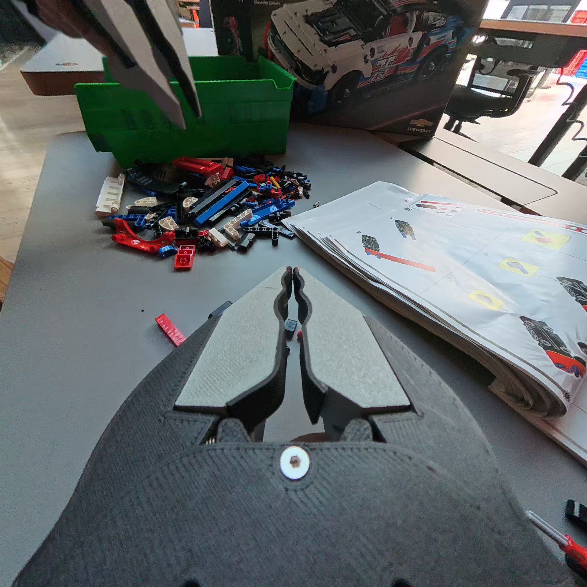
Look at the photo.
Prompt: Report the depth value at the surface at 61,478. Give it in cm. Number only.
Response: 13.8

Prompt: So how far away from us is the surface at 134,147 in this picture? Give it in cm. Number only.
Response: 36.0

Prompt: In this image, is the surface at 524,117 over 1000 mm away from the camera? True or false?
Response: True

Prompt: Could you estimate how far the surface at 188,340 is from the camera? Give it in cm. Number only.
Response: 8.4

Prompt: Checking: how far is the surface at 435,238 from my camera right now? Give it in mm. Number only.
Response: 264

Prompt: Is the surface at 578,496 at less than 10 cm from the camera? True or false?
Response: False

